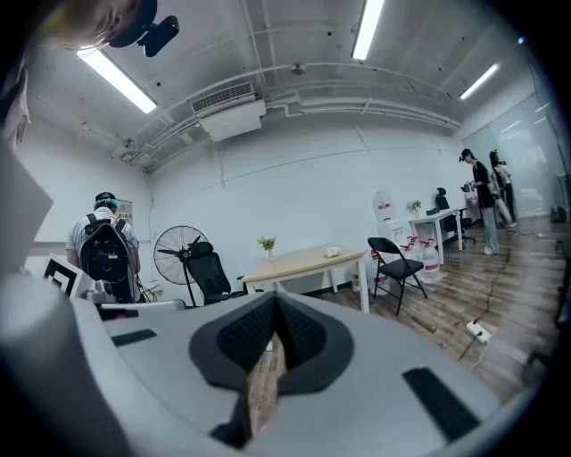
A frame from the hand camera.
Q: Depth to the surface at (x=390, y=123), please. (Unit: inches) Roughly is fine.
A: Its depth is about 75 inches.
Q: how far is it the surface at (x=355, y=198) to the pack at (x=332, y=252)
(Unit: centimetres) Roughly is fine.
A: Straight line: 132 centimetres.
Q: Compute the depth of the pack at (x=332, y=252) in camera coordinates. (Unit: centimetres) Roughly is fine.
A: Around 104 centimetres.
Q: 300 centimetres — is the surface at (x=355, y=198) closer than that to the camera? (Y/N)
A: Y
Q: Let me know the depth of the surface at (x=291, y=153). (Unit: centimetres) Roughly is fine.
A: About 204 centimetres.
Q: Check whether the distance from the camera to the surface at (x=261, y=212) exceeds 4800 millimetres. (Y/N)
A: N
